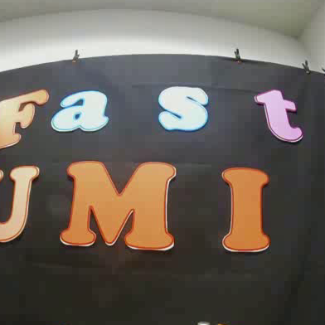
* **the spot at 239,126 or the spot at 133,208 farther away:** The spot at 239,126.
* **camera-to-spot at 178,194 distance:** 0.89 meters.
* **distance camera to the spot at 184,28:** 1.51 meters.
* **distance camera to the spot at 101,90:** 1.12 meters.
* **camera range to the spot at 316,181:** 0.91 meters.
* **the spot at 1,91 camera distance:** 1.19 meters.
